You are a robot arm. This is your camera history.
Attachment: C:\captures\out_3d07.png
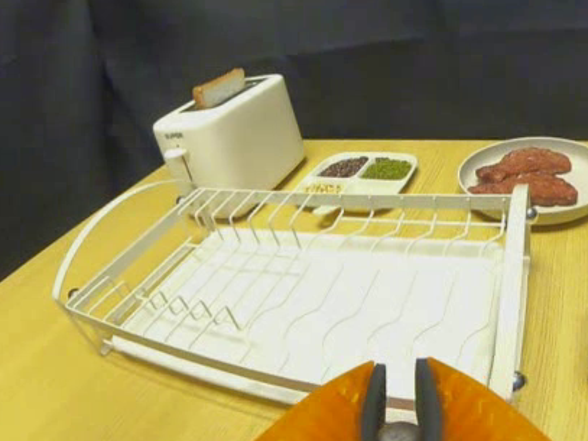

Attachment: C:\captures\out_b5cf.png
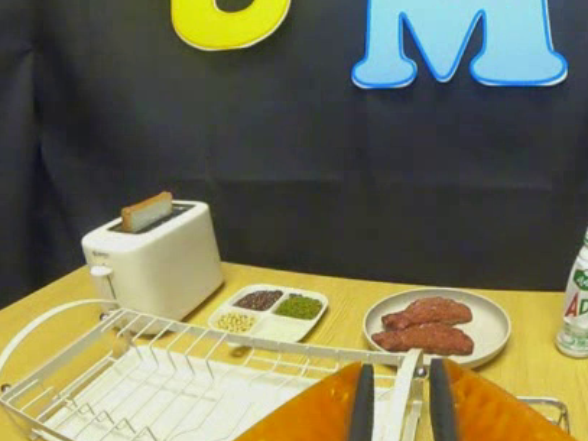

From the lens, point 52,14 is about 36.0 inches away.
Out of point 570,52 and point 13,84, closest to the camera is point 570,52.
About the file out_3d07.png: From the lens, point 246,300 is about 18.6 inches away.
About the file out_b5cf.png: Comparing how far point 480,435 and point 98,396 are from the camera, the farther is point 98,396.
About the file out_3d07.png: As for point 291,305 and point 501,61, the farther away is point 501,61.
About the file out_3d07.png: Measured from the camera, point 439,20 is 25.0 inches away.
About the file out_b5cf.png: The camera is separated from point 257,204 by 34.3 inches.
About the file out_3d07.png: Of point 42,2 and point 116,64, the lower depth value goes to point 42,2.
